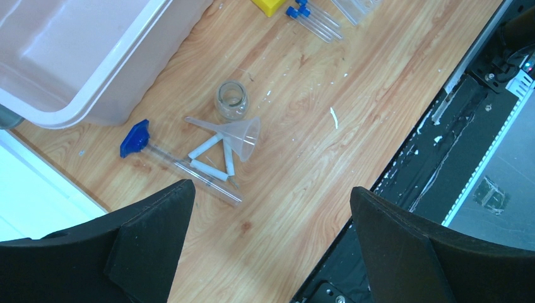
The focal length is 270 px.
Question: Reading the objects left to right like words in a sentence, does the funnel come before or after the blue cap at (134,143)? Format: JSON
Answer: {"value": "after"}

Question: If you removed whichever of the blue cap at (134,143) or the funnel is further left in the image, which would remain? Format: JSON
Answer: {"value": "the funnel"}

